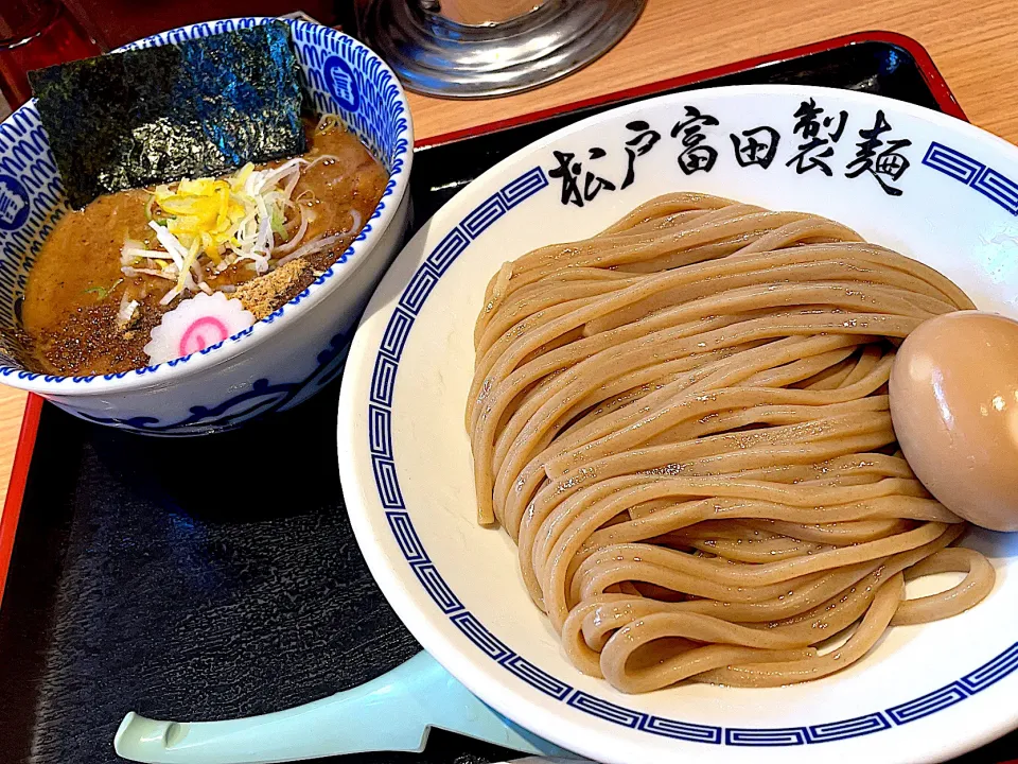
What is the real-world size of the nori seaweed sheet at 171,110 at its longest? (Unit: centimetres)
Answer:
Around 9cm
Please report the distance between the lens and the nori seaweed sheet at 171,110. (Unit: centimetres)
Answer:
Around 41cm
